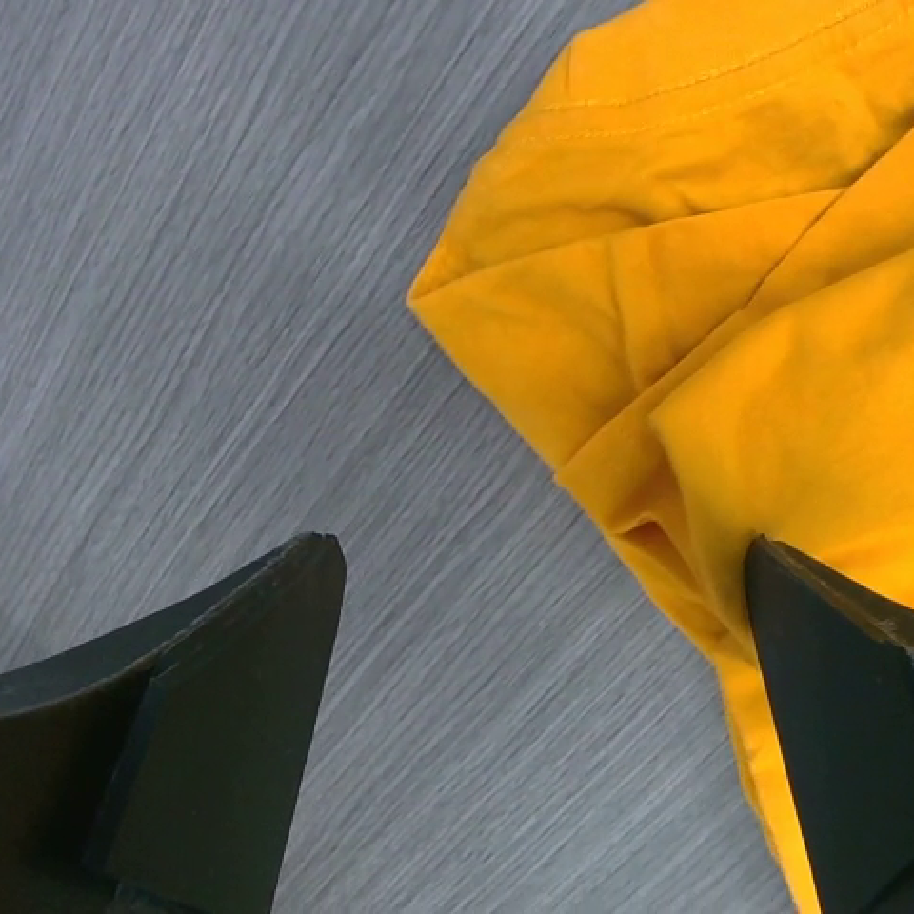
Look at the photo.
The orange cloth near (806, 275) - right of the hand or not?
Yes
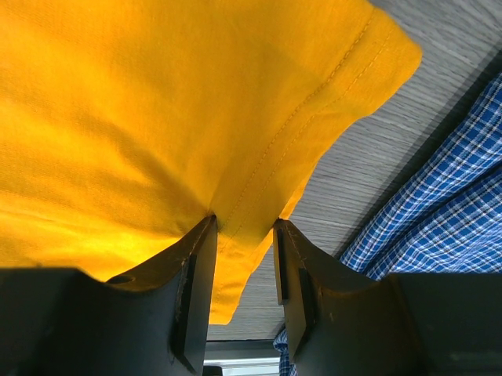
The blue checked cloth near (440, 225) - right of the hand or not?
Yes
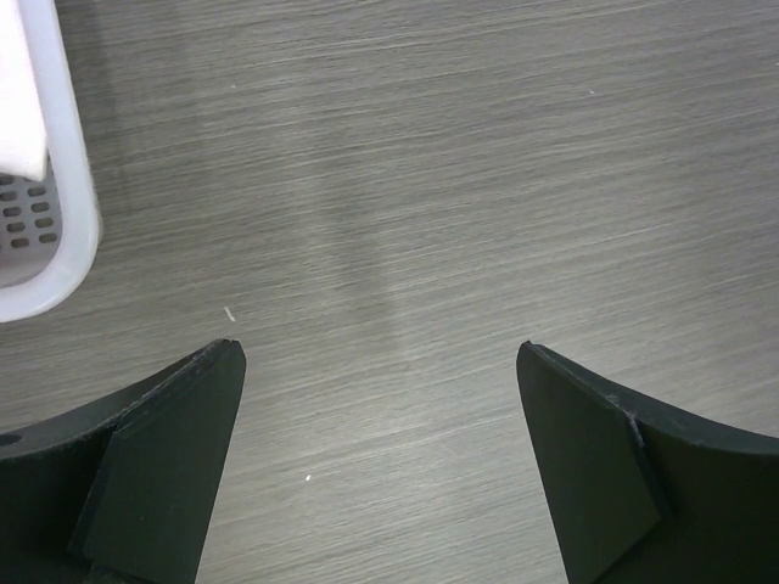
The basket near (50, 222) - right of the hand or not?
No
